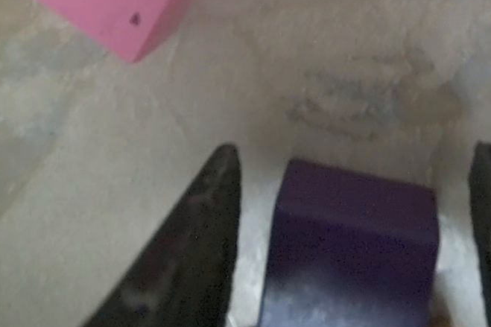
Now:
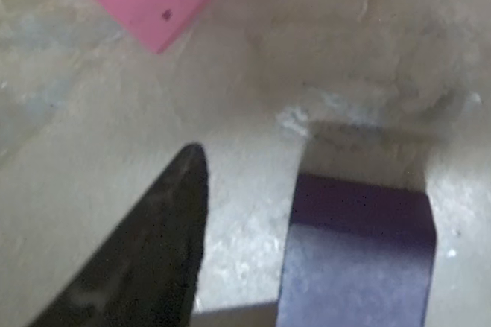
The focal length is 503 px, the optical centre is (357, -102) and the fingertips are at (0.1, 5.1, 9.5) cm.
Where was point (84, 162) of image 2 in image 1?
[92, 188]
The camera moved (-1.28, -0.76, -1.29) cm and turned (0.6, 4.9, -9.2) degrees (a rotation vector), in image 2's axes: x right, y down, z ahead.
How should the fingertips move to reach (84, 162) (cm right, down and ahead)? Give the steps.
In image 1: (92, 188)
Lens distortion: small
Corrected for the turn = (92, 188) rotated by (-0.6, -4.9, 9.2) degrees = (-15, 159)
Shift in x = -15 - 84 = -99 px
Pixels from centre = -15 - 357 = -372 px
Depth = (focal length × move right - pixels from centre × move ahead) / shift = (503 × (-1.28) - (-372) × (-1.29)) / (-99) = (-643.84 - 479.88) / (-99) = -1123.72 / (-99) = 11.4 cm
Right of the camera ≈ -6.2 cm
Down from the camera ≈ 5.6 cm
Offset = (right, down, depth) - fingertips = (-6.2, 5.6, 11.4) - (0.1, 5.1, 9.5) = (-6.3, 0.5, 1.9) cm
Between the fingers? no
